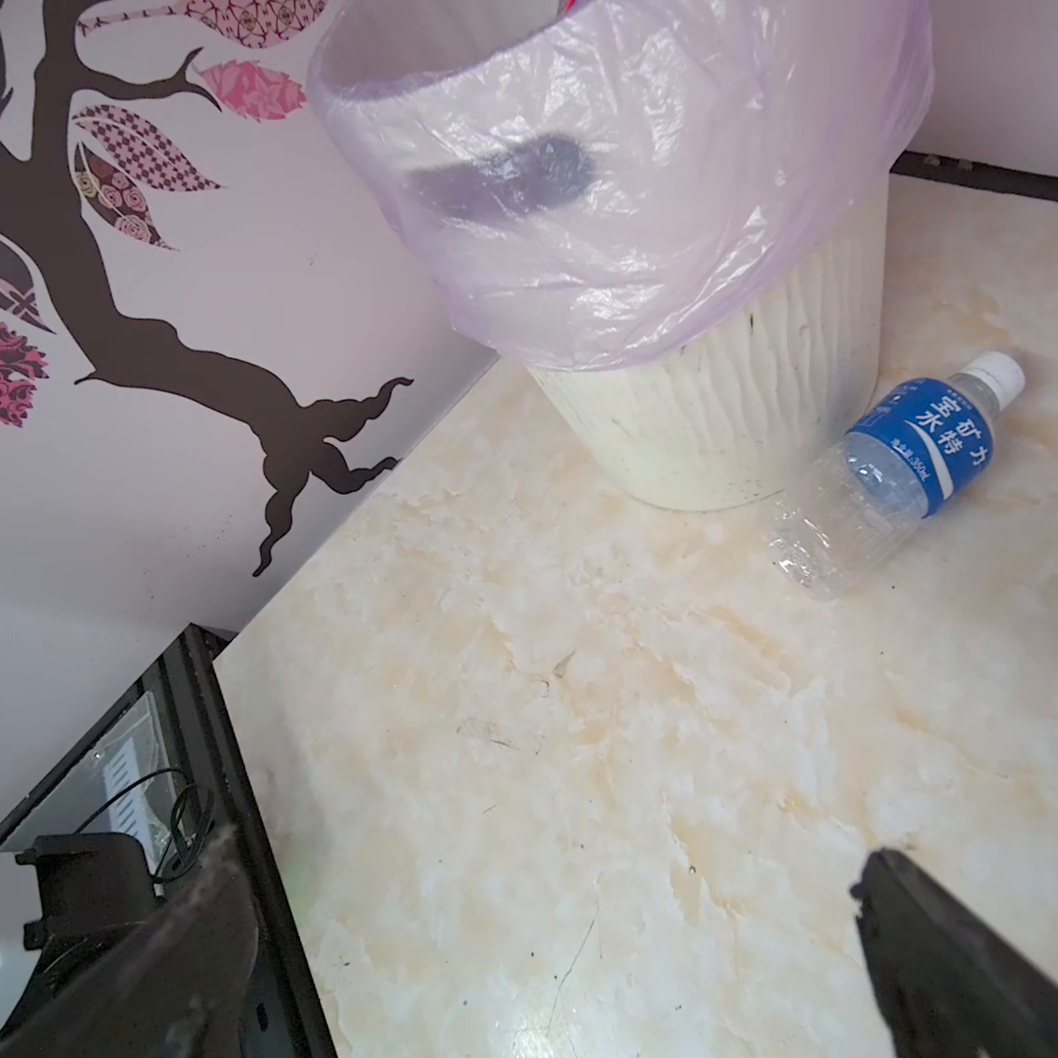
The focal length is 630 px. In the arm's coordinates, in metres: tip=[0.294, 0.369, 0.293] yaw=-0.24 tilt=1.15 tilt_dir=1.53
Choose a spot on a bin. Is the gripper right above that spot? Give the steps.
Bin: pixel (712, 428)
Spot straight below the gripper: (795, 982)
Error right in the picture ≈ 0.024 m, ignoring height (the point only appears left of the landing spot because of the viewpoint)
Error up in the picture ≈ 0.241 m
Picture right, in the arm's axes = (cos(yaw), sin(yaw)) = (cos(-0.24), sin(-0.24)) = (0.971, -0.238)
Picture up, in the arm's axes = (-sin(yaw), cos(yaw)) = (0.238, 0.971)
Move = error right · picture right + error up · picture up = 0.024 · (0.971, -0.238) + 0.241 · (0.238, 0.971) = (0.081, 0.228) m
New position = tip + move = (0.294, 0.369) + (0.081, 0.228) = (0.375, 0.597) m
Length of the move = √(0.081² + 0.228²) = 0.242 m
Lined up (within 0.02 m)? 0.242 ≥ 0.02, so no
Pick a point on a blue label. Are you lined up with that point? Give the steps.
Blue label: pixel (907, 455)
Spot straight below the gripper: (795, 982)
Error right in the picture ≈ 0.117 m
Error up in the picture ≈ 0.210 m
Picture right, in the arm's axes = (cos(yaw), sin(yaw)) = (cos(-0.24), sin(-0.24)) = (0.971, -0.238)
Picture up, in the arm's axes = (-sin(yaw), cos(yaw)) = (0.238, 0.971)
Move = error right · picture right + error up · picture up = 0.117 · (0.971, -0.238) + 0.210 · (0.238, 0.971) = (0.164, 0.176) m
New position = tip + move = (0.294, 0.369) + (0.164, 0.176) = (0.458, 0.545) m
Length of the move = √(0.164² + 0.176²) = 0.241 m
Lined up (within 0.02 m)? 0.241 ≥ 0.02, so no
